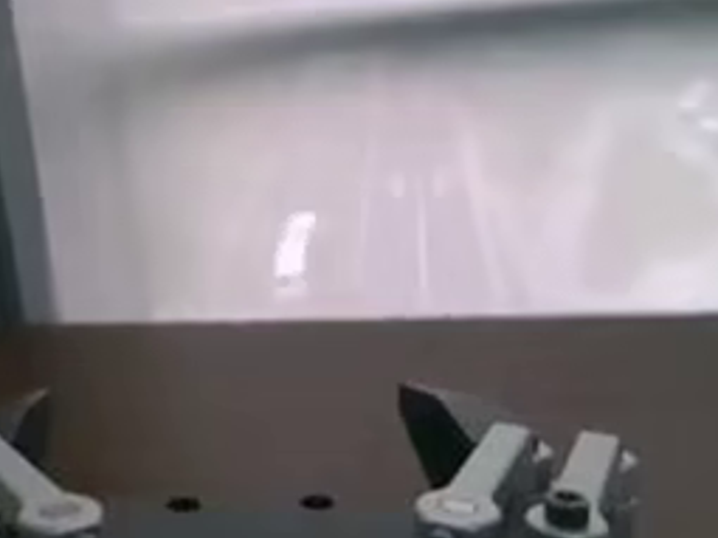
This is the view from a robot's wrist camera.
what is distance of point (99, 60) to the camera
703 millimetres
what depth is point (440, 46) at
695 millimetres
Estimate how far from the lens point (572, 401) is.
417 millimetres
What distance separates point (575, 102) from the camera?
707 millimetres
